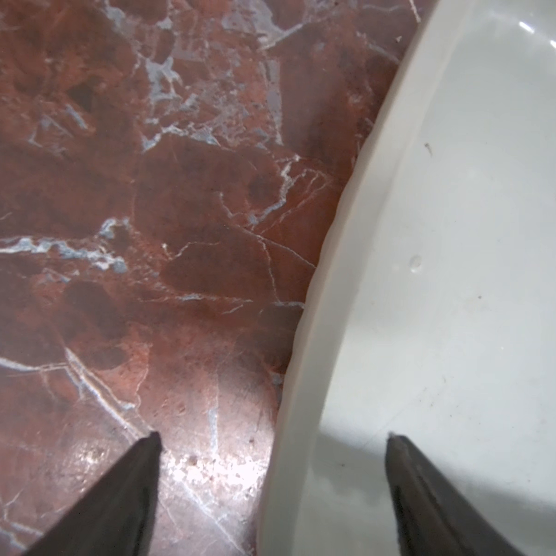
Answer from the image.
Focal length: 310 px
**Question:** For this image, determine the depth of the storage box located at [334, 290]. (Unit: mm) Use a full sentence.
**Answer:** The storage box located at [334, 290] has a depth from the camera of 72 millimeters.

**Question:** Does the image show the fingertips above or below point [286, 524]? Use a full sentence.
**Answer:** The fingertips appear above point [286, 524] in the image.

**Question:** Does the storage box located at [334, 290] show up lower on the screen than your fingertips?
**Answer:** No.

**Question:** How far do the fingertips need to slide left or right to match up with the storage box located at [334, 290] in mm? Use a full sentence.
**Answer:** The left-right offset of the storage box located at [334, 290] with respect to the end effector is 14 millimeters to the right.

